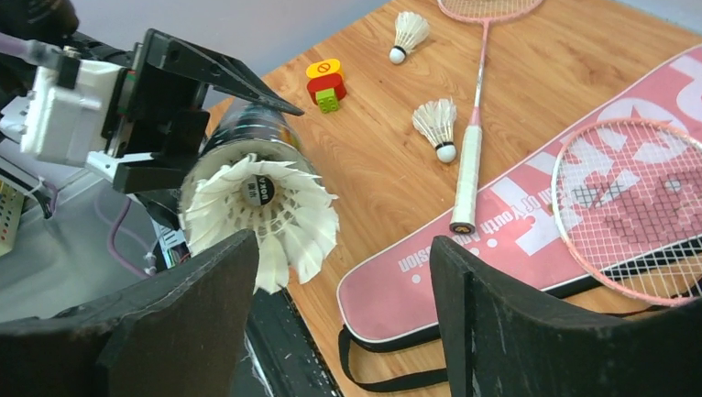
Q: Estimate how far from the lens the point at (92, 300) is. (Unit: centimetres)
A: It's about 59.0 cm away.
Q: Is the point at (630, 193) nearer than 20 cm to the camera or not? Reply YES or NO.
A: NO
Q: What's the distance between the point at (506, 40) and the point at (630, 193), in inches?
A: It comes to 13.5 in.
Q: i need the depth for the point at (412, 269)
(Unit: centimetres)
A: 47.1 cm.
